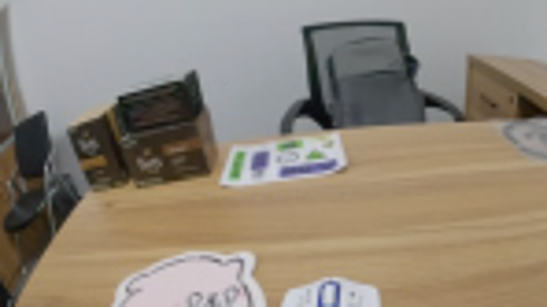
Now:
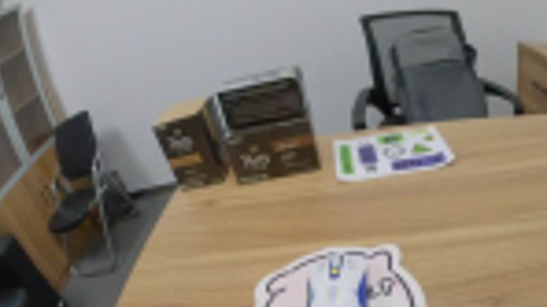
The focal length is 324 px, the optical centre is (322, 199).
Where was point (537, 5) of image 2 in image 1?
[496, 18]
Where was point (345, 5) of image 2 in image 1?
[293, 15]
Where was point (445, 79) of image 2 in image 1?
[381, 90]
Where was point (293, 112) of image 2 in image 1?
[182, 116]
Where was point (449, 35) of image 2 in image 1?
[391, 46]
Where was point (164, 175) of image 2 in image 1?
hidden
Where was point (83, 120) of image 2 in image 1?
[39, 120]
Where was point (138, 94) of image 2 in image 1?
[91, 98]
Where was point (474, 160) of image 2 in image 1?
[371, 168]
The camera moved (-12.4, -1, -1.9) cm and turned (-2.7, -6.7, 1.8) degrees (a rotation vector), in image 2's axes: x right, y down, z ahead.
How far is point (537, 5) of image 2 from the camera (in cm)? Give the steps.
Same point in image 1: (496, 18)
Lens distortion: too large to triangulate
Depth by eye ≈ 125.5 cm
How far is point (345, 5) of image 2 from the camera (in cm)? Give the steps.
Same point in image 1: (293, 15)
Lens distortion: too large to triangulate
Depth by eye ≈ 141.3 cm
